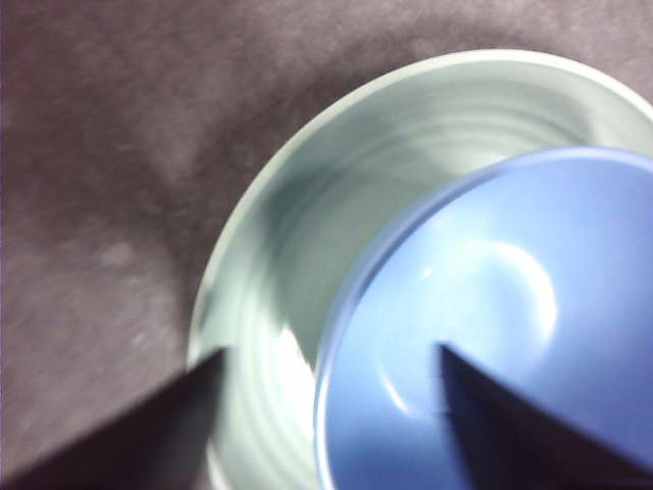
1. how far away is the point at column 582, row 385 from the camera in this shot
16.8 centimetres.
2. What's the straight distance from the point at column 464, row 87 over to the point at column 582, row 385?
11.4 centimetres.
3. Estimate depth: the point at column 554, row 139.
16.5 centimetres.
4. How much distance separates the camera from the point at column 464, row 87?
15.0 centimetres.
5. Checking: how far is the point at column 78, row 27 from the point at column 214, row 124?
4.7 centimetres.
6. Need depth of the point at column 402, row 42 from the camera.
15.8 centimetres.
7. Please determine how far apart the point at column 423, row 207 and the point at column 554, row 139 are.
6.1 centimetres.
